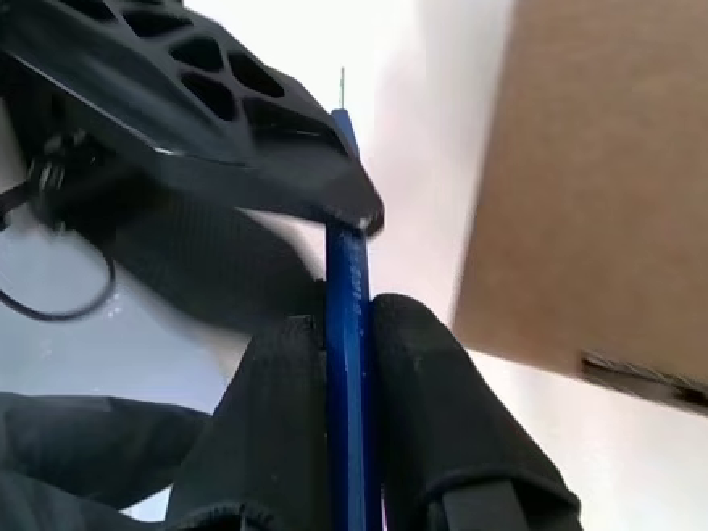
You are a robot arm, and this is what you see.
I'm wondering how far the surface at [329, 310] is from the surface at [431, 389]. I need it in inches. 0.9
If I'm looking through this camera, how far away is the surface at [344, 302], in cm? 8.6
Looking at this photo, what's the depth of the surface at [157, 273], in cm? 12.5
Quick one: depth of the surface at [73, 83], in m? 0.100
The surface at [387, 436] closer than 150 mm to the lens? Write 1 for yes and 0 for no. 1
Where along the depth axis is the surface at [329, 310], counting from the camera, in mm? 86
